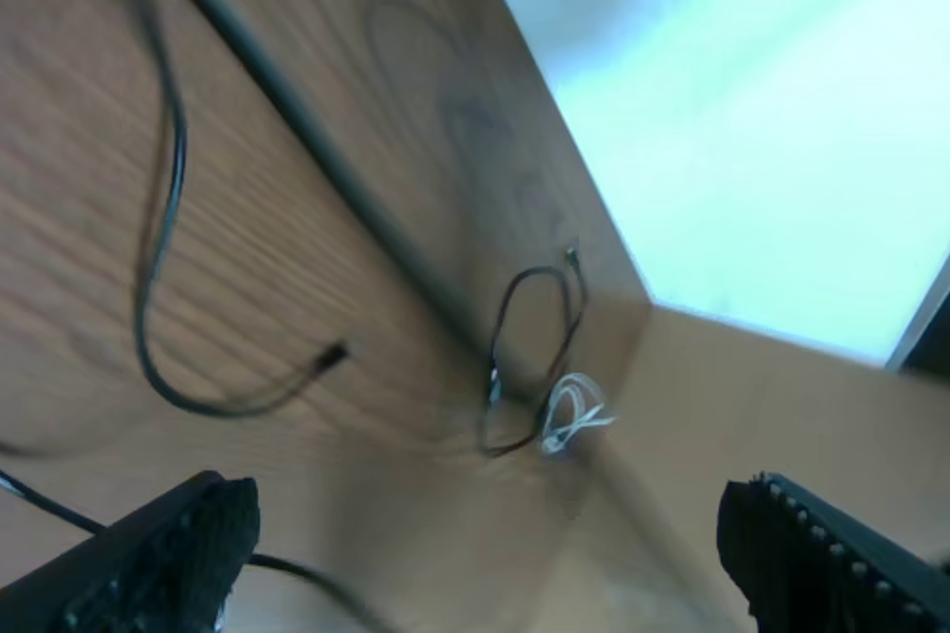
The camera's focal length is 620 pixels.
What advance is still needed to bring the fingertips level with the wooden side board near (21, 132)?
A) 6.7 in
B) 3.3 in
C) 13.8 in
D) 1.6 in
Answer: A
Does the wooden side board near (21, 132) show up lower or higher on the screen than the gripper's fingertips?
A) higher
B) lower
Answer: A
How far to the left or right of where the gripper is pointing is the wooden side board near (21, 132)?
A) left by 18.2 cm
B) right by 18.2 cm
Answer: A
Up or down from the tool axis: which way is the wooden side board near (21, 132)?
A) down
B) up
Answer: B
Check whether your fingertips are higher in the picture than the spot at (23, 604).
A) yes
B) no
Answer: A
